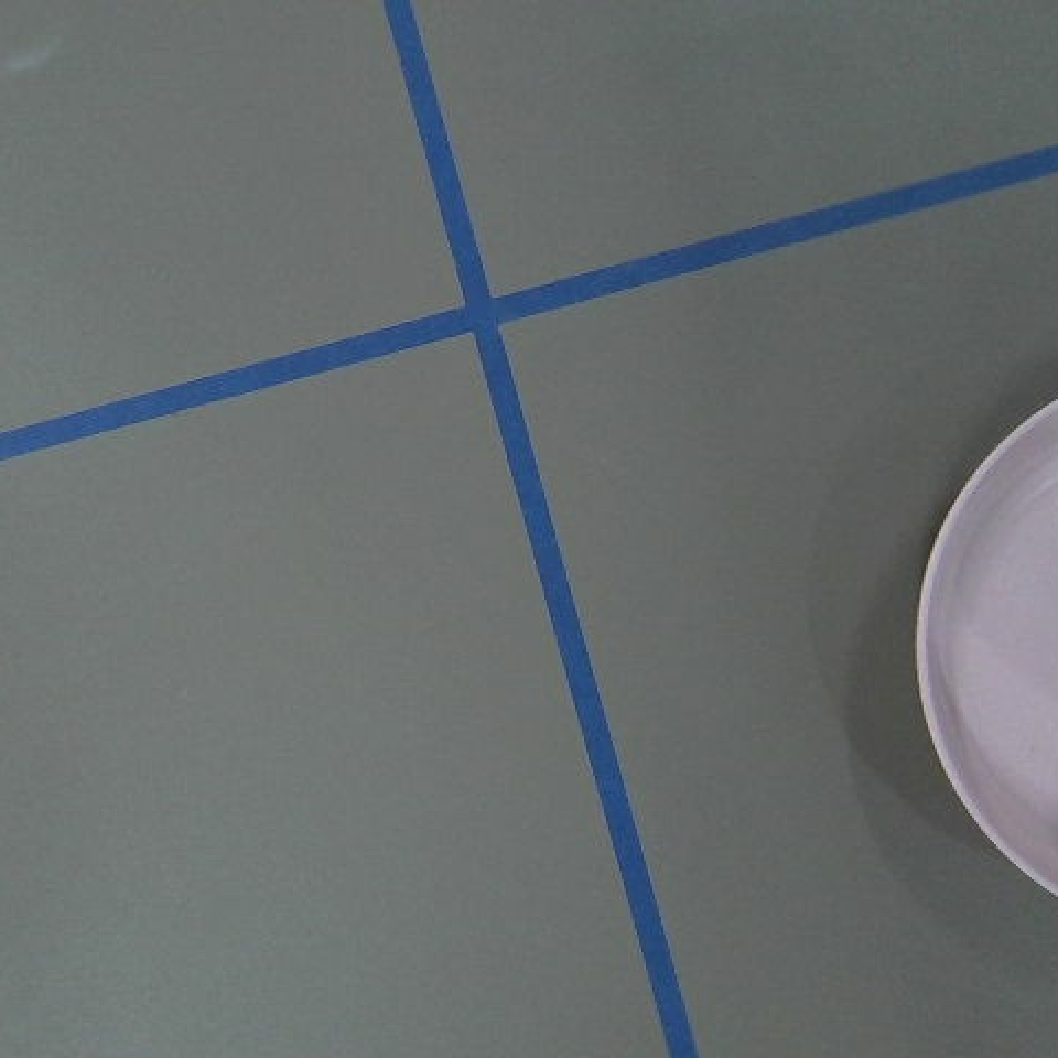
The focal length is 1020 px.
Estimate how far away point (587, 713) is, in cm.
38.3
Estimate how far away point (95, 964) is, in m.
0.39
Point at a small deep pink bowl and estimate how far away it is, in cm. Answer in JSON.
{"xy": [1030, 605], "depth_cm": 37.1}
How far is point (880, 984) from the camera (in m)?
0.38
